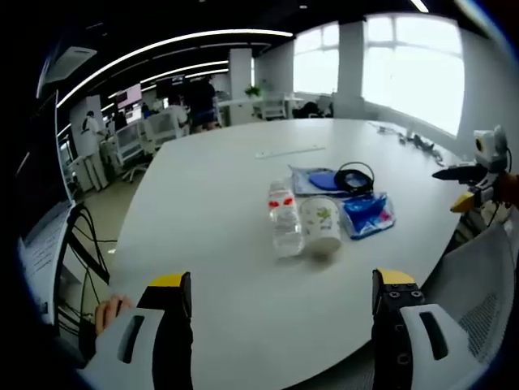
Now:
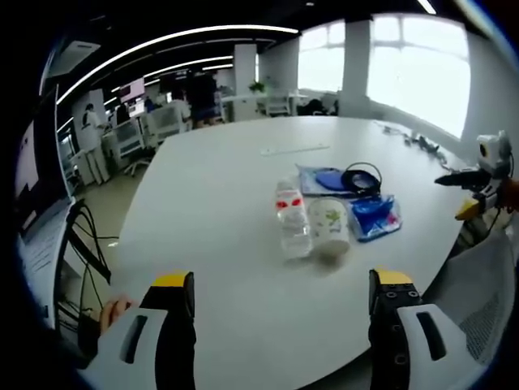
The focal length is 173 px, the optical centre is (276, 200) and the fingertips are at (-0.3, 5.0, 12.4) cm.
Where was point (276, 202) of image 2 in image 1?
[269, 202]
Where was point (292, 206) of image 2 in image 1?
[284, 206]
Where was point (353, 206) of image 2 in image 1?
[345, 205]
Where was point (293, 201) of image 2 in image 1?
[284, 200]
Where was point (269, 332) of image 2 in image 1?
[263, 330]
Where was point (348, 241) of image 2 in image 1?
[339, 238]
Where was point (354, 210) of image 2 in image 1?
[346, 208]
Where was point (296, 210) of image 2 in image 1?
[288, 209]
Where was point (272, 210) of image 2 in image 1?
[265, 210]
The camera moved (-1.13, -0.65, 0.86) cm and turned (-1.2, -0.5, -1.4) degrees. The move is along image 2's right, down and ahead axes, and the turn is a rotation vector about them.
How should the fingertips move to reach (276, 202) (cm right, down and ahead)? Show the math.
Same point in image 1: (269, 202)
Lens distortion: small
With the camera's turn undone = (269, 202) rotated by (1.2, 0.5, 1.4) degrees = (271, 198)
Disparity in x = 271 − 276 = -5 px, too small to triangulate
Estimated depth ≈ 30.3 cm
Right of the camera = (x − centre x) × depth / focal length = (276 − 276) × 30.3 / 173 = 0.0 cm
Down from the camera = (y − centre y) × depth / focal length = (202 − 200) × 30.3 / 173 = 0.4 cm
From the fingertips = (right, down, depth) − fingertips = (0.0, 0.4, 30.3) − (-0.3, 5.0, 12.4) = (0.3, -4.6, 17.9) cm
If I closed now, would that point be between the fingertips? no
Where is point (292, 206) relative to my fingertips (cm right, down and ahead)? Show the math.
Same point in image 1: (284, 206)
Lens distortion: small
With the camera's turn undone = (284, 206) rotated by (1.2, 0.5, 1.4) degrees = (285, 203)
Disparity in x = 285 − 292 = -7 px, too small to triangulate
Estimated depth ≈ 28.2 cm
Right of the camera ≈ 2.7 cm
Down from the camera ≈ 1.1 cm
From the fingertips = (right, down, depth) − fingertips = (2.7, 1.1, 28.2) − (-0.3, 5.0, 12.4) = (3.0, -3.9, 15.8) cm
If I closed now, would that point be between the fingertips? no
